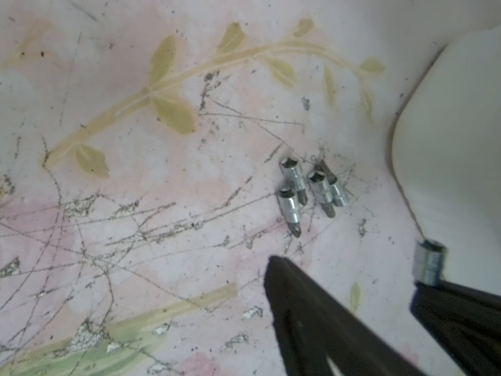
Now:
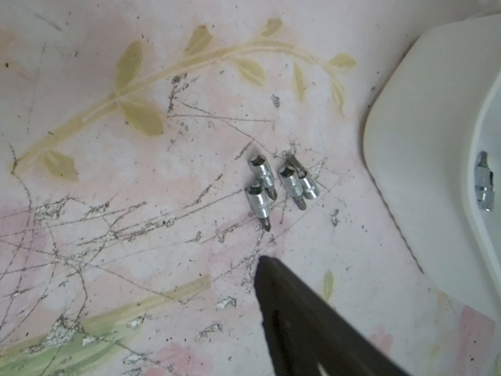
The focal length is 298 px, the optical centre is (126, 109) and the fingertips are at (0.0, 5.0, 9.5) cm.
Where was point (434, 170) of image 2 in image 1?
[468, 181]
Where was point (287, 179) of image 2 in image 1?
[317, 184]
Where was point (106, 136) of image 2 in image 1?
[138, 132]
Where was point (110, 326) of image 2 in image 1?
[135, 333]
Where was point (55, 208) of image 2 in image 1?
[85, 205]
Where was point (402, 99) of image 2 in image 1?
[433, 106]
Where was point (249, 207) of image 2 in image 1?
[278, 211]
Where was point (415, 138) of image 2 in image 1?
[450, 146]
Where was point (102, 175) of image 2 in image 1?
[133, 172]
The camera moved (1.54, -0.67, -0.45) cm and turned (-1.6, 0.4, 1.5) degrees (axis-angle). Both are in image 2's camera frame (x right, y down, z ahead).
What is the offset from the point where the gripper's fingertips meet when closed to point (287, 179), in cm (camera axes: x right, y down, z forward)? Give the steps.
In image 1: (317, 184)
Lens distortion: small
With the camera's turn undone = (317, 184) rotated by (1.6, -0.4, -1.5) degrees = (315, 170)
Shift in x = 315 - 287 = 28 px
Pixels from centre = 315 - 126 = 189 px
Depth = (focal length × move right - pixels from centre × move ahead) / shift = (298 × 1.54 - 189 × (-0.45)) / 28 = (458.92 - (-85.05)) / 28 = 543.97 / 28 = 19.4 cm
Right of the camera ≈ 10.5 cm
Down from the camera ≈ 4.3 cm
Offset = (right, down, depth) - fingertips = (10.5, 4.3, 19.4) - (0.0, 5.0, 9.5) = (10.5, -0.7, 9.9) cm
Between the fingers? no
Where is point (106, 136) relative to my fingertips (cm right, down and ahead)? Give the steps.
In image 1: (138, 132)
Lens distortion: small
With the camera's turn undone = (138, 132) rotated by (1.6, -0.4, -1.5) degrees = (136, 123)
Shift in x = 136 - 106 = 30 px
Pixels from centre = 136 - 126 = 10 px
Depth = (focal length × move right - pixels from centre × move ahead) / shift = (298 × 1.54 - 10 × (-0.45)) / 30 = (458.92 - (-4.5)) / 30 = 463.42 / 30 = 15.4 cm
Right of the camera = (x - centre x) × depth / focal length = (106 - 126) × 15.4 / 298 = -1.0 cm
Down from the camera = (y - centre y) × depth / focal length = (136 - 109) × 15.4 / 298 = 1.4 cm
Offset = (right, down, depth) - fingertips = (-1.0, 1.4, 15.4) - (0.0, 5.0, 9.5) = (-1.0, -3.6, 5.9) cm
Between the fingers? no
